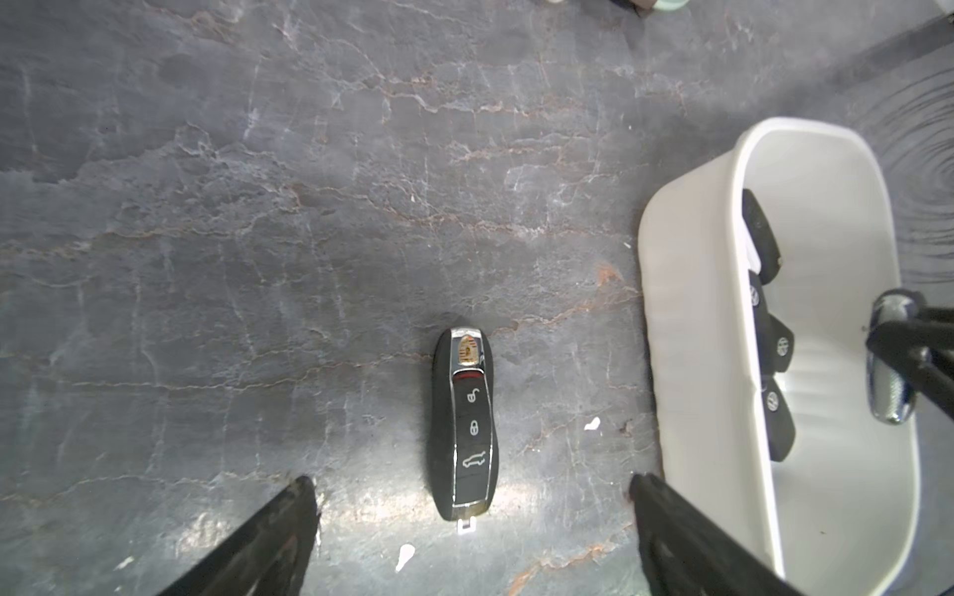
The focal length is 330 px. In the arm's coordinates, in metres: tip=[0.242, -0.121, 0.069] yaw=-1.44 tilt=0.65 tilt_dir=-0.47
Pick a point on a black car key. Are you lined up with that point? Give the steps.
Black car key: at (462, 445)
Going straight down, the gripper lands at: (418, 425)
Error right in the image ~ 0.014 m
Error up in the image ~ -0.005 m
Image right, in the arm's axes = (cos(yaw), sin(yaw)) = (cos(-1.44), sin(-1.44)) = (0.130, -0.991)
Image up, in the arm's axes = (-sin(yaw), cos(yaw)) = (0.991, 0.130)
Move = error right * image right + error up * image up = 0.014 * (0.130, -0.991) + (-0.005) * (0.991, 0.130) = (-0.003, -0.015) m
New position = tip + move = (0.242, -0.121) + (-0.003, -0.015) = (0.239, -0.136) m
Length of the move = sqrt((-0.003)**2 + (-0.015)**2) = 0.015 m
Lined up (within 0.02 m)? 0.015 < 0.02, so yes
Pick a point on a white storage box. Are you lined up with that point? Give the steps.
White storage box: at (820, 512)
Going straight down, the gripper lands at: (418, 425)
Error right in the image ~ 0.285 m
Error up in the image ~ -0.083 m
Image right, in the arm's axes = (cos(yaw), sin(yaw)) = (cos(-1.44), sin(-1.44)) = (0.130, -0.991)
Image up, in the arm's axes = (-sin(yaw), cos(yaw)) = (0.991, 0.130)
Move = error right * image right + error up * image up = 0.285 * (0.130, -0.991) + (-0.083) * (0.991, 0.130) = (-0.045, -0.293) m
New position = tip + move = (0.242, -0.121) + (-0.045, -0.293) = (0.197, -0.414) m
Length of the move = sqrt((-0.045)**2 + (-0.293)**2) = 0.296 m
Lined up (within 0.02 m)? 0.296 >= 0.02, so no
